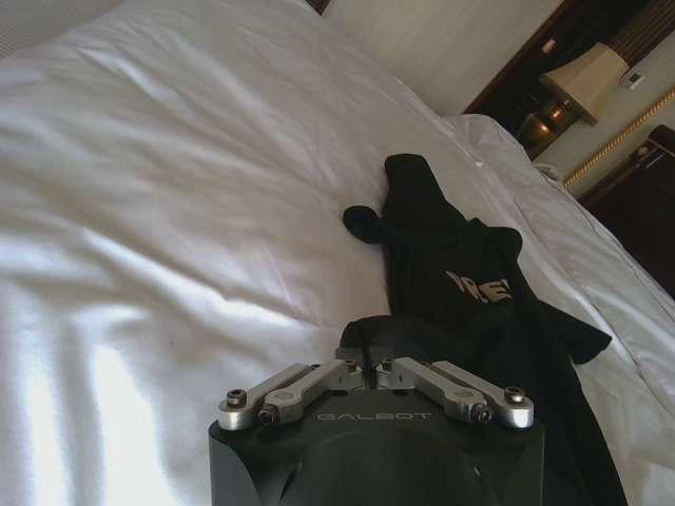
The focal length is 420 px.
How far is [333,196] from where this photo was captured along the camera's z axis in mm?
502

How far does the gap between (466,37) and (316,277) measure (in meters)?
3.61

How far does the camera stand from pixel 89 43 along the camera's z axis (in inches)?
15.96

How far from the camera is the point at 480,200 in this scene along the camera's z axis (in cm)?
96.4

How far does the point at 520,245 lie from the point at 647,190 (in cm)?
171.5

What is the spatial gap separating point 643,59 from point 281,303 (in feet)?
9.73

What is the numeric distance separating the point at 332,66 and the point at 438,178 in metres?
0.36

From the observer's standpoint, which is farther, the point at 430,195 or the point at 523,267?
the point at 523,267

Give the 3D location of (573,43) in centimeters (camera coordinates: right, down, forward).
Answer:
(181.1, -167.2, 319.2)

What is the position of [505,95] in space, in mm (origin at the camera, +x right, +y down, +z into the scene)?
(1390, -1372, 3454)

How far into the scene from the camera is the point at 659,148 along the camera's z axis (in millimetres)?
2013

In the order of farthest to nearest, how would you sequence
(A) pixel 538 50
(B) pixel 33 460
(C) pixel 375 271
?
(A) pixel 538 50, (C) pixel 375 271, (B) pixel 33 460

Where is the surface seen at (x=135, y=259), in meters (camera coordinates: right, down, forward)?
(-0.128, 0.000, 0.261)

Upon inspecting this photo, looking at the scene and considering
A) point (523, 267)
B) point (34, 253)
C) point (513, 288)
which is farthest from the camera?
point (523, 267)

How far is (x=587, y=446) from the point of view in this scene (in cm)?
43.8

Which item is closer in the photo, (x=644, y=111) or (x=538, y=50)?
(x=644, y=111)

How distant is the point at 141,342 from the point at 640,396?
2.632ft

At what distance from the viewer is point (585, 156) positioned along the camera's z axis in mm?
2411

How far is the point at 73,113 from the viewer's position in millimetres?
315

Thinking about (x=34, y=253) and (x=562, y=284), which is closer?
(x=34, y=253)

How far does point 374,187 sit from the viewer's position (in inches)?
24.05

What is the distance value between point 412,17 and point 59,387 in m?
3.64

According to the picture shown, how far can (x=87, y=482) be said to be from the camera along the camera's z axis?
7.09 inches
